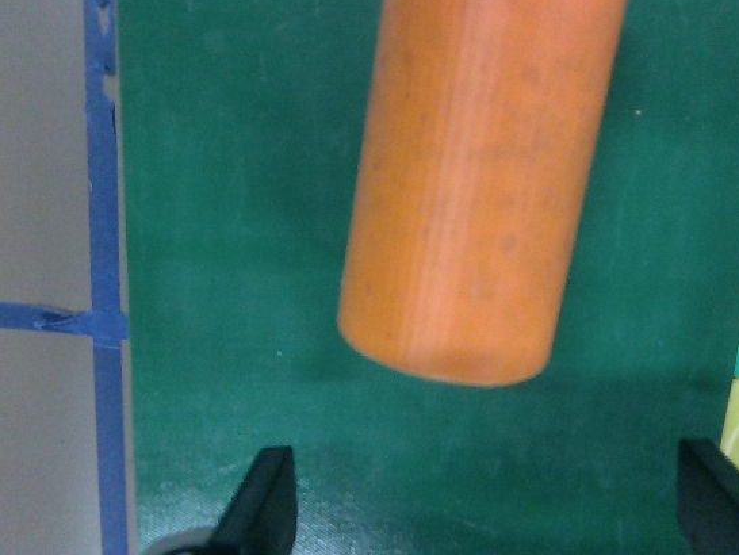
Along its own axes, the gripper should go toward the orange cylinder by 0.4cm left and 7.5cm up.
